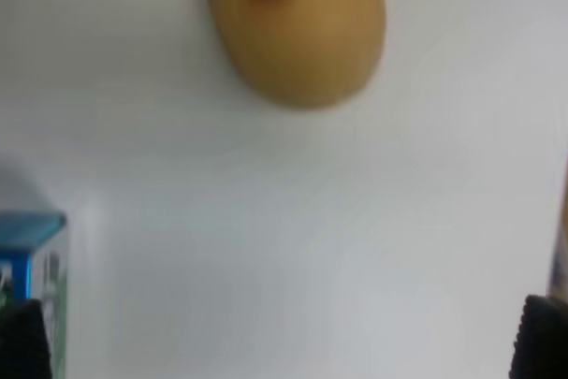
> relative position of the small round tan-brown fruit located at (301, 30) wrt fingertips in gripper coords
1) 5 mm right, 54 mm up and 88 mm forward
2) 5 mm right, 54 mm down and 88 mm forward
1
